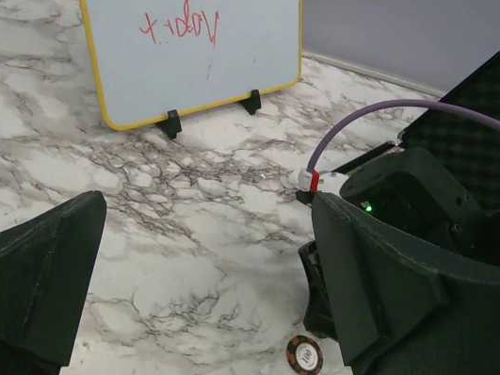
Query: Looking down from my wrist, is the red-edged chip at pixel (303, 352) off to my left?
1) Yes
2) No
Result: 2
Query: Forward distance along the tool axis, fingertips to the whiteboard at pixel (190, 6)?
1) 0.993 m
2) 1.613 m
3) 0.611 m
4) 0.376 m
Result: 4
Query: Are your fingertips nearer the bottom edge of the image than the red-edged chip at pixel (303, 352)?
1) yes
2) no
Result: 2
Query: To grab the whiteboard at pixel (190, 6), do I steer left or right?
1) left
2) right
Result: 1
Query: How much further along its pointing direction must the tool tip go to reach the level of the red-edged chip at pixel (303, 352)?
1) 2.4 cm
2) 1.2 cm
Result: 2
